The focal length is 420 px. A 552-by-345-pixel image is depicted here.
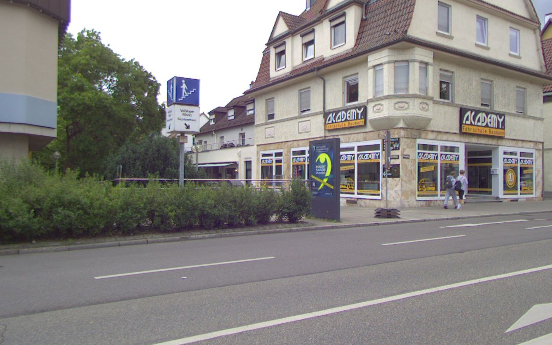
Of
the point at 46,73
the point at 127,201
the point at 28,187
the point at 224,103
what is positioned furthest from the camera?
the point at 224,103

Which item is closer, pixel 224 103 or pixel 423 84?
pixel 423 84

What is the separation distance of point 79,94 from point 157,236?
25302 mm

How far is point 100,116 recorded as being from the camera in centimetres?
3183

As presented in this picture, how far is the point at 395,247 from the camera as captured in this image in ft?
27.7

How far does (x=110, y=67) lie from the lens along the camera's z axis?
35.2 metres

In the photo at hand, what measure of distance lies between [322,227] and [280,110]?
51.7ft

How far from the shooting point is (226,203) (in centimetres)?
1094

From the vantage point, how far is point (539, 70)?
25.6 m

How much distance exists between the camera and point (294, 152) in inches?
1001

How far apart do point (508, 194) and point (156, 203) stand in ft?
69.1

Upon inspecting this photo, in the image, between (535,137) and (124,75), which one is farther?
(124,75)

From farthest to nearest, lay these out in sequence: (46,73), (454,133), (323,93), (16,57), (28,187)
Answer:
(323,93)
(454,133)
(46,73)
(16,57)
(28,187)

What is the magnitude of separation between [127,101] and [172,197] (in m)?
25.1

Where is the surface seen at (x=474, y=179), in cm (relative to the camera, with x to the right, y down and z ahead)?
(1340, 44, 2863)

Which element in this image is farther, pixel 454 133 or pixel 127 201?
pixel 454 133

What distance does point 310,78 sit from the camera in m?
24.2

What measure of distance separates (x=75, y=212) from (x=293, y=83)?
60.8ft

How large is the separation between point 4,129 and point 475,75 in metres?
21.5

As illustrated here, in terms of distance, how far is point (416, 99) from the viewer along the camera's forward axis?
18.9 meters

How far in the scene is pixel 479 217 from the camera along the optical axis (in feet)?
48.0

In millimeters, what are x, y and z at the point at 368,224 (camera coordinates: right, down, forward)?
(2832, 1522, 12910)

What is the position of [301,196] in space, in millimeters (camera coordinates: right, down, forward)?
(749, 680, 12124)
